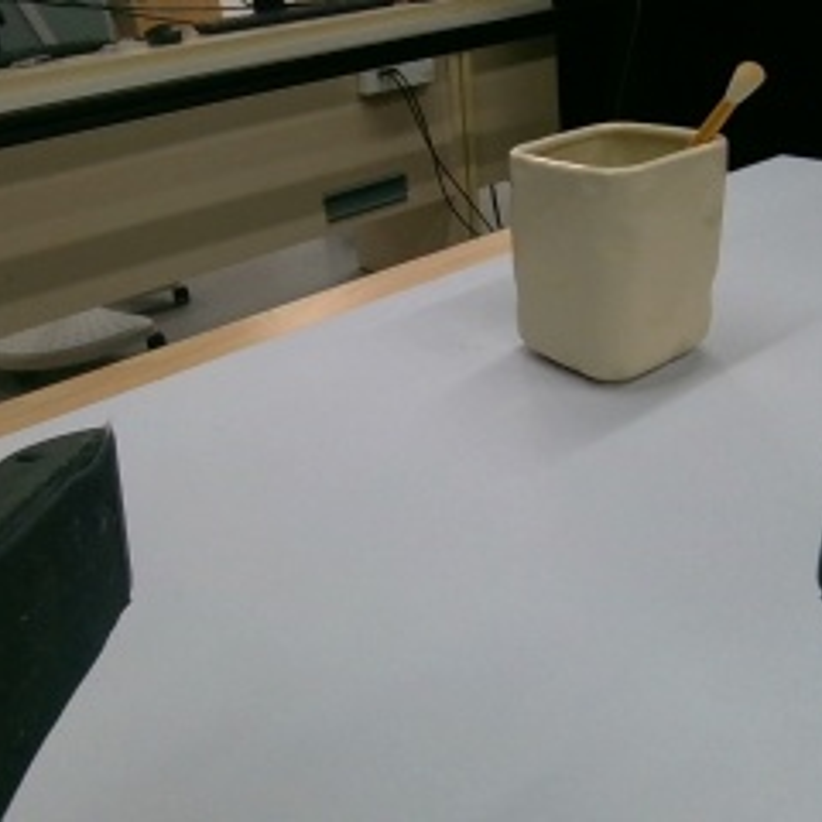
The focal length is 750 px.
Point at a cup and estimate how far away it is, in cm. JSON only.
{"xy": [621, 251], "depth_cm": 32.7}
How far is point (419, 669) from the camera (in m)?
0.236
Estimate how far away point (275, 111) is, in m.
1.468
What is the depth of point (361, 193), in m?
1.646
